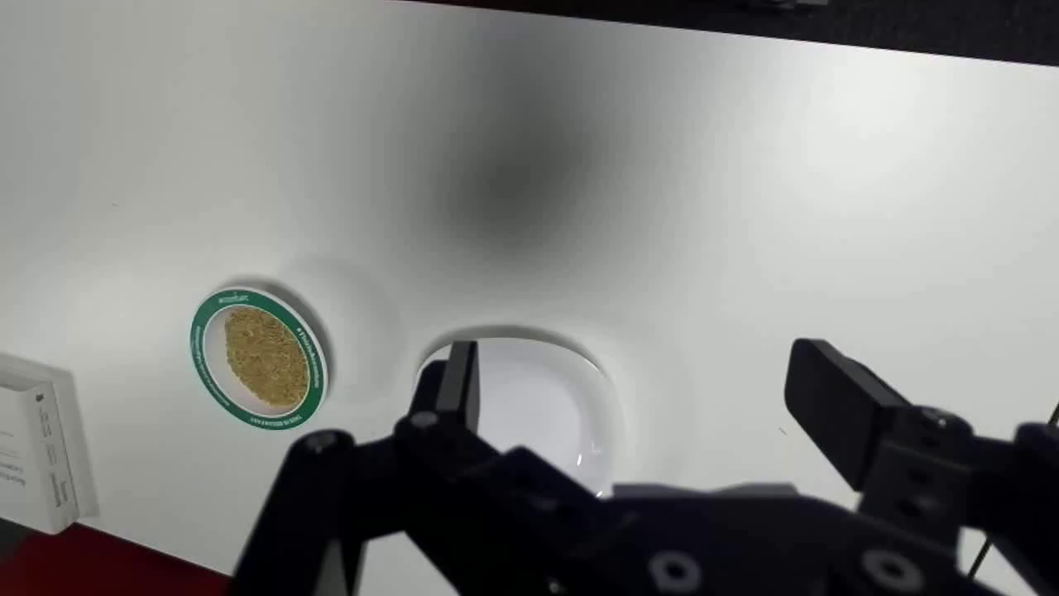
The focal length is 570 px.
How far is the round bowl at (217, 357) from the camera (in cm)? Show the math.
Physical size ~ 16.1 cm
Edges: (202, 302), (313, 413)
Apparent size = sqrt((313 - 202)**2 + (413 - 302)**2) = 157 px
Depth = focal length * physical size / apparent size = 570 * 16.1 / 157 = 58.5 cm
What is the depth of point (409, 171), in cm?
53.1
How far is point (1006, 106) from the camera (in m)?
0.40
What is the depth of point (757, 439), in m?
0.53
